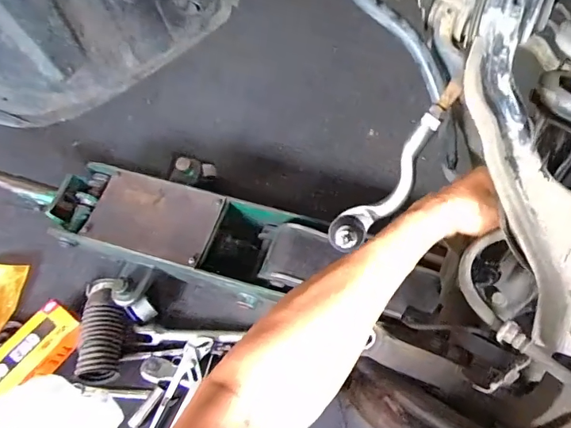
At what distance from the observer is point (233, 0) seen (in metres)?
0.579

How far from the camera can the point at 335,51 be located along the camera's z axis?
3.625 ft

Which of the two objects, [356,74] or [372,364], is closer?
[372,364]

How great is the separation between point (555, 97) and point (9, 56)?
43.9 cm

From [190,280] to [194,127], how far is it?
488 millimetres

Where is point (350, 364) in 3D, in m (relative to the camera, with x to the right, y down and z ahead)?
(0.056, 0.129, 0.381)

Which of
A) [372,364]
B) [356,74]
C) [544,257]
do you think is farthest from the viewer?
[356,74]

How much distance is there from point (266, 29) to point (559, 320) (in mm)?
1011

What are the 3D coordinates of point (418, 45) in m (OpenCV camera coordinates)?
(0.186, -0.234, 0.612)

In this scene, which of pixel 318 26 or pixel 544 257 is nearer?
pixel 544 257

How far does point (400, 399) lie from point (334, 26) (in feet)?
3.103

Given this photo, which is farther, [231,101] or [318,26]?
[231,101]

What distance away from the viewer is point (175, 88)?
1171mm

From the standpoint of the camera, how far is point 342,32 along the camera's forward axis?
3.564 ft

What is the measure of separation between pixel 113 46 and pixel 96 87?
0.154ft

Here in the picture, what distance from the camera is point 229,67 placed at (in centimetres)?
117.4

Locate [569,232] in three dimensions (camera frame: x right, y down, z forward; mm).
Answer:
(209, 14, 308)

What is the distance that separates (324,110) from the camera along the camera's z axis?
3.721 ft

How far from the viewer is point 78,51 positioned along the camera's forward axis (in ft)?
1.435

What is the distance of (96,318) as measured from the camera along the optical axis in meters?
0.857

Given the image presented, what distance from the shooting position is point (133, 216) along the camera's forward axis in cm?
88.9

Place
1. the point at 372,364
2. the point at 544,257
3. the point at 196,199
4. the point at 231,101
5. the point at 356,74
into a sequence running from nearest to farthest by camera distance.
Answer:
the point at 544,257
the point at 372,364
the point at 196,199
the point at 356,74
the point at 231,101

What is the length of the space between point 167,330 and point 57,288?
0.816 ft
